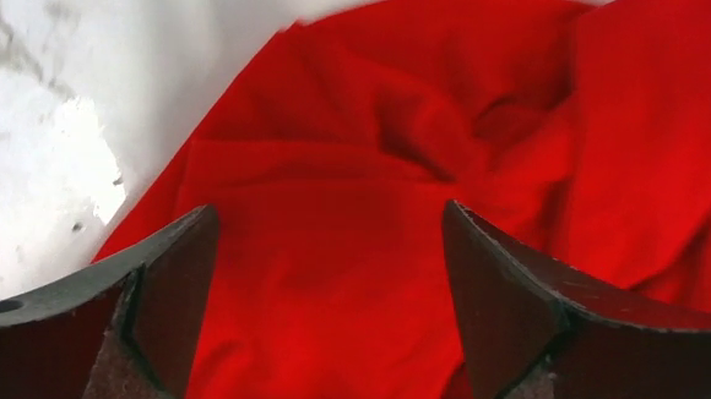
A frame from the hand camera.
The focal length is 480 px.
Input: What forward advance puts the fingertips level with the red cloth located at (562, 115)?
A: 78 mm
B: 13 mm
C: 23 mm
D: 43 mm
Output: D
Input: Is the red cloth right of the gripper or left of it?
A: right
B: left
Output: A
